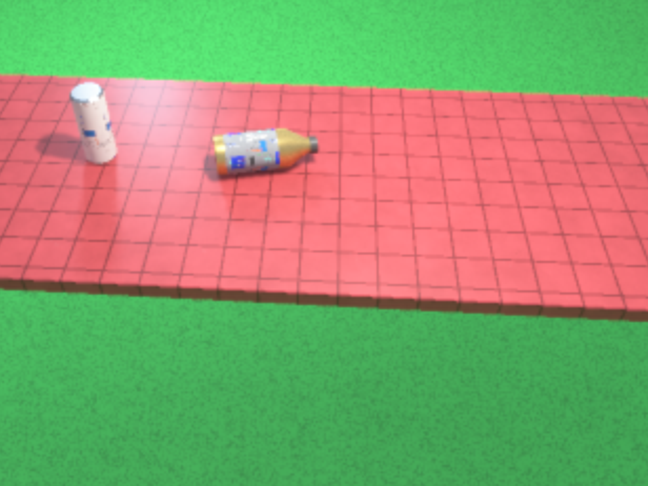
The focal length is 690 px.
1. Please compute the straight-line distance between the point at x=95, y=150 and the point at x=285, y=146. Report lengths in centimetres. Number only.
32
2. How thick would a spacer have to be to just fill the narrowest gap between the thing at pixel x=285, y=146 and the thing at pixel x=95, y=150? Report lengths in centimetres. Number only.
17
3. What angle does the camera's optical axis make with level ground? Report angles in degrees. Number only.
48
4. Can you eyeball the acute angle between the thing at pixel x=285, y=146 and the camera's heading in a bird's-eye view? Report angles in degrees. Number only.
76
